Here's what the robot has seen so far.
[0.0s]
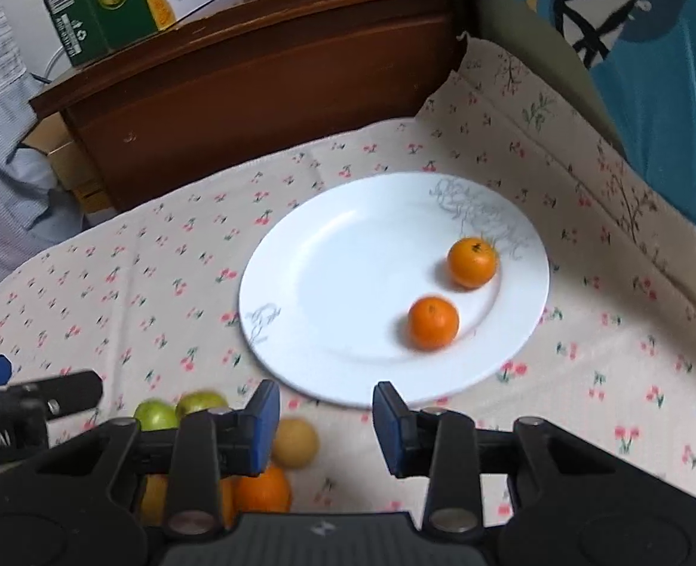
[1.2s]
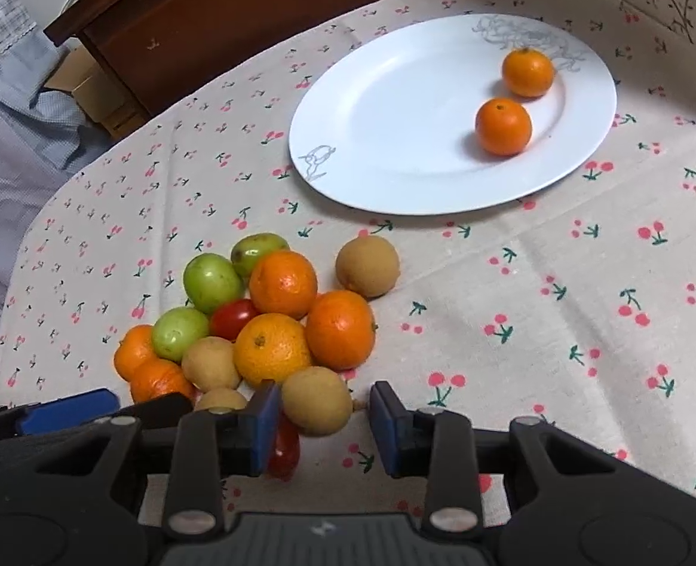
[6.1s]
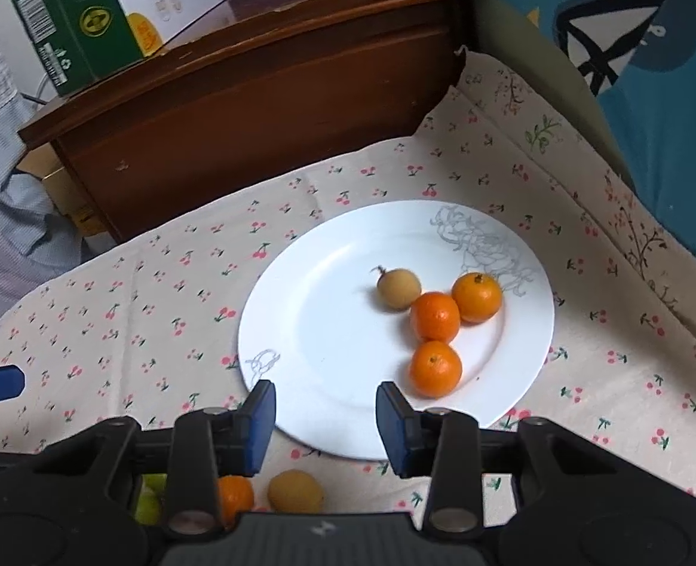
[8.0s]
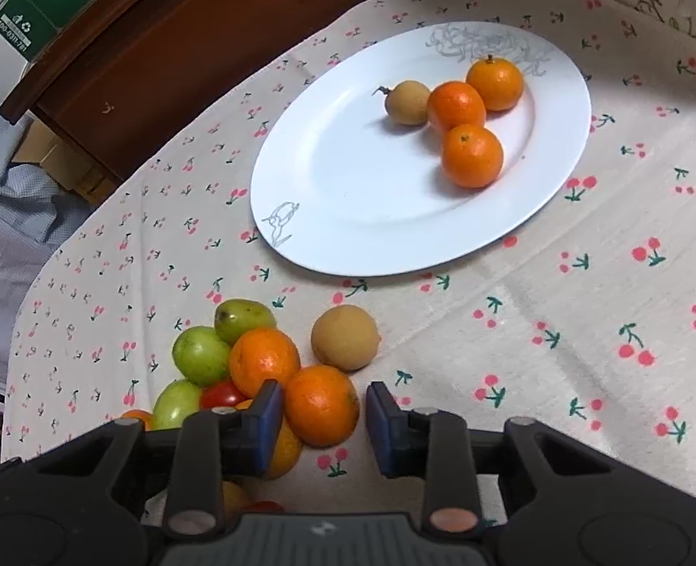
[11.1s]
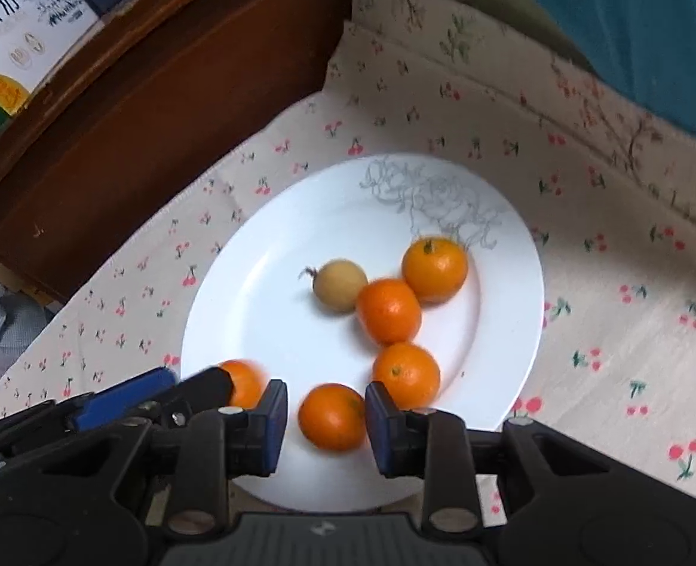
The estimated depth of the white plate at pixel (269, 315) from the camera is 25.6 cm.
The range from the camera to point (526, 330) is 17.7 cm.
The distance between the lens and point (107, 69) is 28.9 cm.
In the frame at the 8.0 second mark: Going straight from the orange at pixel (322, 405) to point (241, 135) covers 25.7 cm.
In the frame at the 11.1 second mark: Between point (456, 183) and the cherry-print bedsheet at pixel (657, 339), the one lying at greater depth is point (456, 183).
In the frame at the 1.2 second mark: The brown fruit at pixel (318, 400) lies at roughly 15.8 cm from the camera.
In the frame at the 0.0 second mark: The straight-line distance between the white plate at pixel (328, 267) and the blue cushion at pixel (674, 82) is 24.8 cm.
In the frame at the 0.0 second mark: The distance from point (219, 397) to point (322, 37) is 33.8 cm.
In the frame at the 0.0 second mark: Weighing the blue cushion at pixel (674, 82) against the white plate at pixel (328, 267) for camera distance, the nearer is the blue cushion.
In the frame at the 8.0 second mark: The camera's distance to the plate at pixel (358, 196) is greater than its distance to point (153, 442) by 14.8 cm.
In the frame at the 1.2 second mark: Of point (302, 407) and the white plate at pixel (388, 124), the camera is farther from the white plate at pixel (388, 124).
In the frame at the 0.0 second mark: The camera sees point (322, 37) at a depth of 38.4 cm.
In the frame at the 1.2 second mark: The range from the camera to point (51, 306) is 31.2 cm.
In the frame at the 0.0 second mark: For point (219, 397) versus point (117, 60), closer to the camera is point (219, 397).
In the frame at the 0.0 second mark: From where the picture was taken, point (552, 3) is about 23.3 cm away.
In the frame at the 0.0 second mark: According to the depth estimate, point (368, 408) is 23.4 cm from the camera.
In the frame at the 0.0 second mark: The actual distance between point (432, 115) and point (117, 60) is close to 32.0 cm.
